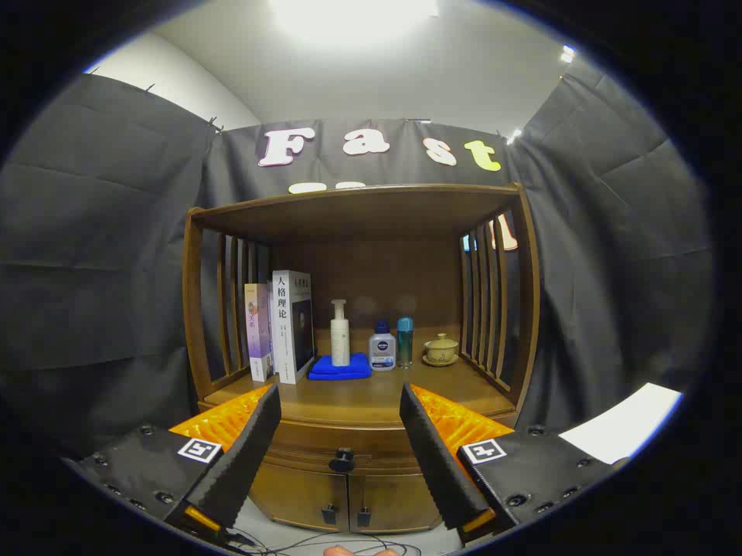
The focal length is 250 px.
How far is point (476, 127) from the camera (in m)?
1.380
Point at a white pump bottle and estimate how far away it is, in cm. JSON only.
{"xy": [338, 325], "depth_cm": 56.4}
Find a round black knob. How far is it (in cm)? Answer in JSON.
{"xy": [342, 464], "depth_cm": 28.1}
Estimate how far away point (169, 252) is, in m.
0.802
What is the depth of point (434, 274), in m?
0.635
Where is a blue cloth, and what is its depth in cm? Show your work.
Position in the image: (325, 371)
Edges: (311, 369), (368, 365)
Span in the image = √((368 - 311)² + (369 - 365)²) = 57 px
Actual span ≈ 12.2 cm
Distance from the camera = focal length · actual span / span in the image = 250 · 12.2 / 57 = 53.5 cm
